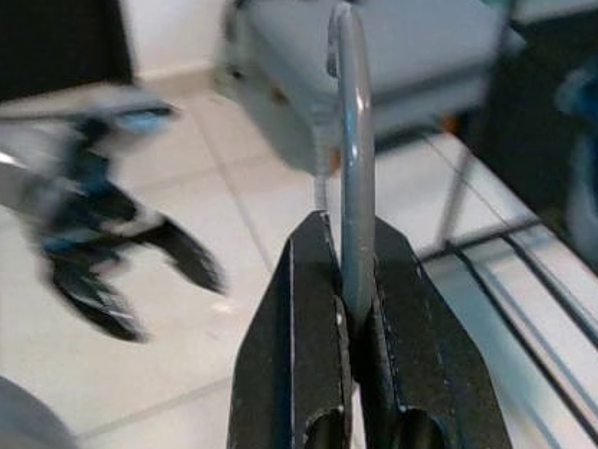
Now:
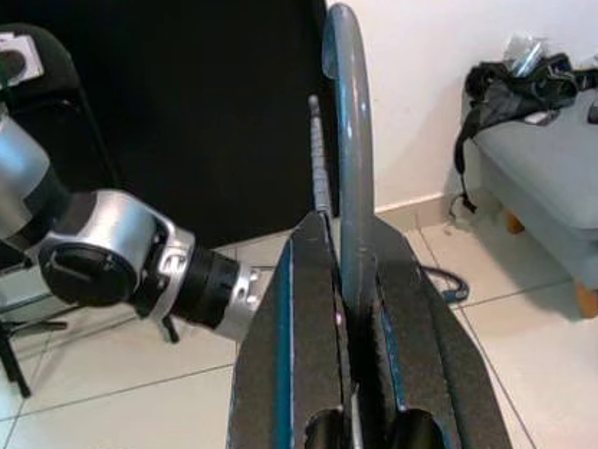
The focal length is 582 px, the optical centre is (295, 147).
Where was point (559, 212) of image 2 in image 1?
[312, 80]
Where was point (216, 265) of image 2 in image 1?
moved
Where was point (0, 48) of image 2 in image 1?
out of view
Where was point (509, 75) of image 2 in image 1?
out of view
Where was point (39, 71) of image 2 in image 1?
out of view
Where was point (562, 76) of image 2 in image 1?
out of view
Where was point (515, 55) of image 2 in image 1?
out of view
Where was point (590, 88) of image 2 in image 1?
out of view
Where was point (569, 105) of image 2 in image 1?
out of view
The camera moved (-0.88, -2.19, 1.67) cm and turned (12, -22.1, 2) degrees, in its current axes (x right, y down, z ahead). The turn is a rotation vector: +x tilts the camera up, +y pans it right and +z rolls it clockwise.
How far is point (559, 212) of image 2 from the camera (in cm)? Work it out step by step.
Match in image 1: (312, 80)
Lens distortion: small
With the camera's turn undone = (312, 80) rotated by (-12, 22.1, -2) degrees = (551, 199)
Parallax in y = 199 - 212 = -13 px
Pixels from centre = 199 - 147 = 52 px
Depth = (focal length * move down - pixels from centre * move ahead) / parallax = (582 * (-2.19) - 52 * 1.67) / (-13) = (-1274.58 - 86.84) / (-13) = -1361.42 / (-13) = 104.7 cm
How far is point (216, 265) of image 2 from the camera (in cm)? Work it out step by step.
Match in image 1: it moved, so can't triangulate
Depth: about 41.1 cm
